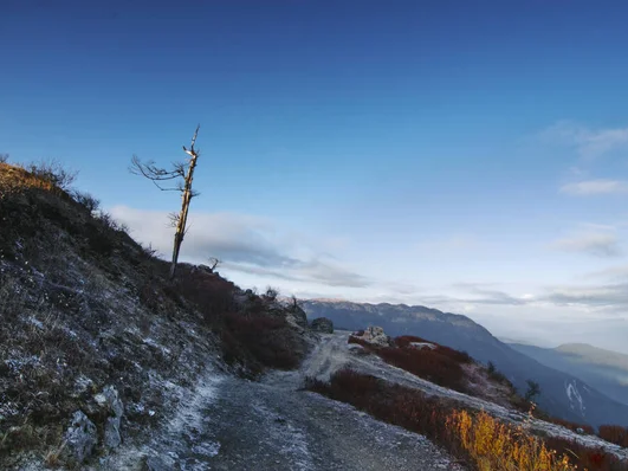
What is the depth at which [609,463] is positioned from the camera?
12.1 metres

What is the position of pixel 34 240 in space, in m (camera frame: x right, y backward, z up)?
(-11.83, -15.64, -0.24)

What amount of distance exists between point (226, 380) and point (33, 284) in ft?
31.9

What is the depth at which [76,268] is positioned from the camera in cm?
1692

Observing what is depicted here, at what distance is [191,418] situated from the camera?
1173 cm

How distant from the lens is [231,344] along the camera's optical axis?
25389 mm

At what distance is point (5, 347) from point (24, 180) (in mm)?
16887

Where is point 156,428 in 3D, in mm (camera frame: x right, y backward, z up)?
(-4213, -9898, -5188)

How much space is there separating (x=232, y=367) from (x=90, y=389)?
13.9 meters

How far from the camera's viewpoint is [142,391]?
11362mm

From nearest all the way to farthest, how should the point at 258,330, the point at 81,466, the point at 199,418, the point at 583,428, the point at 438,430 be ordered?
the point at 81,466
the point at 199,418
the point at 438,430
the point at 583,428
the point at 258,330

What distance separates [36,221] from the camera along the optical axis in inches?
670

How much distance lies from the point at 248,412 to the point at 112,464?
717 cm

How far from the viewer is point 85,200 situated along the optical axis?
28.2m

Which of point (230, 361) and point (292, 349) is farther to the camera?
point (292, 349)

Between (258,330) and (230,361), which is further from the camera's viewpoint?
(258,330)

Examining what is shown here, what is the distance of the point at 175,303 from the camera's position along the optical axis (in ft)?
81.7

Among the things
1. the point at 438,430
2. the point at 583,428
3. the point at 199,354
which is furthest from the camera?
the point at 583,428

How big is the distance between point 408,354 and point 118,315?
104ft

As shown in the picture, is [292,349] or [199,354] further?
[292,349]

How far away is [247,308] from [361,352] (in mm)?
14525

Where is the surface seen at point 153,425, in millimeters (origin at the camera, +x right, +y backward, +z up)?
(-4328, -9944, -5117)

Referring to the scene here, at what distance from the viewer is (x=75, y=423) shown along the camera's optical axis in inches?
285
